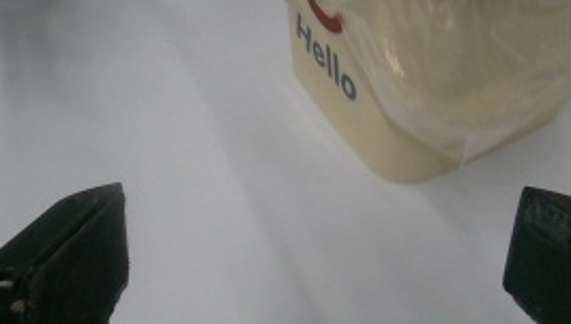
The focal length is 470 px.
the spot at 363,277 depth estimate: 24.2 centimetres
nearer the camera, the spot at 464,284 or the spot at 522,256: the spot at 522,256
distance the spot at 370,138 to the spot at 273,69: 11.2 centimetres
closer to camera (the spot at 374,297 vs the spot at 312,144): the spot at 374,297
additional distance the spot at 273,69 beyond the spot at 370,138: 8.1 centimetres
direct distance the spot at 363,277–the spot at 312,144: 9.5 centimetres
